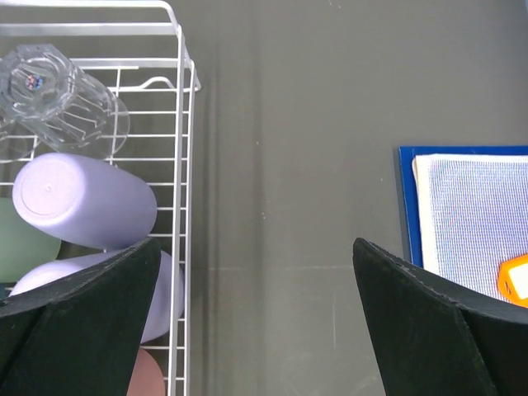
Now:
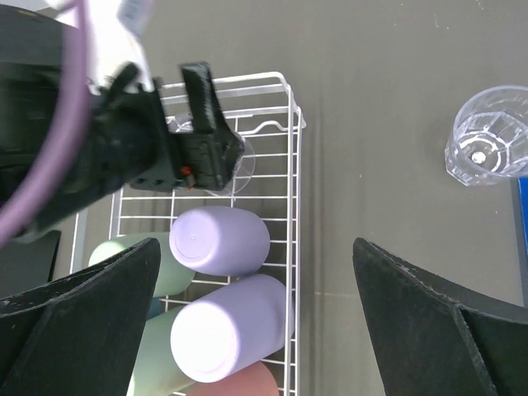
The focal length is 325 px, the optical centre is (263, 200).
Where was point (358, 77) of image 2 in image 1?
[256, 40]
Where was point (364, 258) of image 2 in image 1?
on the gripper
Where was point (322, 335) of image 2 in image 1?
[217, 313]
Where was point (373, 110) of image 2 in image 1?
[271, 76]
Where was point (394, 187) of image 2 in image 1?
[291, 154]
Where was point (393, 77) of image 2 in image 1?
[290, 45]
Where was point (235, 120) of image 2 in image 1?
[117, 71]
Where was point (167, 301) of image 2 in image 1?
hidden
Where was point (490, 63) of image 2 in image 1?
[376, 41]
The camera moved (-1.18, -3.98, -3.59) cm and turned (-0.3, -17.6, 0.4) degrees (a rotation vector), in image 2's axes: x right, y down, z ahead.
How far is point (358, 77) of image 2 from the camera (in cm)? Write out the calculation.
Match in image 1: (256, 40)
Lens distortion: small
Without the rotation = (256, 40) rotated by (0.3, 17.6, -0.4) degrees = (357, 31)
Parallax in y = 31 - 77 = -46 px
Pixels from centre = 31 - 200 = -169 px
Depth = (focal length * move down - pixels from centre * move ahead) / parallax = (325 * (-3.98) - (-169) * (-3.59)) / (-46) = (-1293.5 - 606.71) / (-46) = -1900.21 / (-46) = 41.3 cm
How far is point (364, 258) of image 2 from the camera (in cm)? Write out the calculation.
Match in image 1: it moves with the camera, so can't triangulate
Depth ~ 13.4 cm
